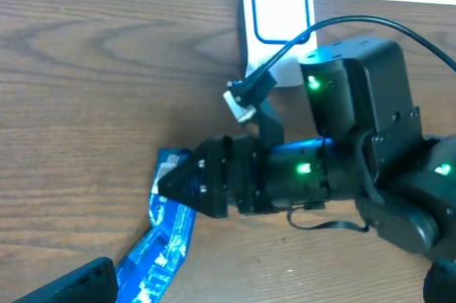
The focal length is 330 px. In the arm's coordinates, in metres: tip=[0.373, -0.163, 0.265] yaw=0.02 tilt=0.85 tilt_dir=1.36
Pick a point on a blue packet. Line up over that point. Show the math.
Blue packet: pixel (148, 269)
Going straight down, the gripper lands at: (201, 283)
Error right in the image ≈ -0.053 m
Error up in the image ≈ 0.011 m
Image right, in the arm's axes = (cos(yaw), sin(yaw)) = (cos(0.02), sin(0.02)) = (1.000, 0.020)
Image up, in the arm's axes = (-sin(yaw), cos(yaw)) = (-0.020, 1.000)
Move = error right * image right + error up * image up = -0.053 * (1.000, 0.020) + 0.011 * (-0.020, 1.000) = (-0.053, 0.010) m
Target = tip + move = (0.373, -0.163) + (-0.053, 0.010) = (0.320, -0.153) m
Length of the move = sqrt((-0.053)^2 + 0.010^2) = 0.054 m
Already lined up (within 0.02 m)? 0.054 >= 0.02, so no
